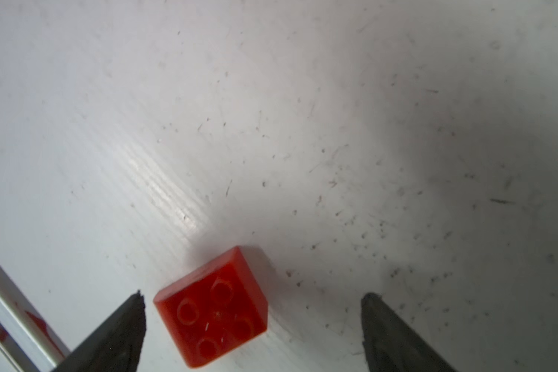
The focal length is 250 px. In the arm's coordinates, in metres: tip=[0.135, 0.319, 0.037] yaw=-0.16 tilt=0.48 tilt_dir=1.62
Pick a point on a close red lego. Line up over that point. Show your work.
Close red lego: at (212, 308)
Going straight down, the gripper lands at: (254, 289)
Error right in the image ≈ -0.017 m
Error up in the image ≈ -0.006 m
Image right, in the arm's axes = (cos(yaw), sin(yaw)) = (cos(-0.16), sin(-0.16)) = (0.987, -0.159)
Image up, in the arm's axes = (-sin(yaw), cos(yaw)) = (0.159, 0.987)
Move = error right × image right + error up × image up = -0.017 × (0.987, -0.159) + (-0.006) × (0.159, 0.987) = (-0.018, -0.003) m
Goal = tip + move = (0.135, 0.319) + (-0.018, -0.003) = (0.117, 0.316) m
Distance to move = √((-0.018)² + (-0.003)²) = 0.018 m
Lined up to begin with (within 0.02 m)? 0.018 < 0.02, so yes
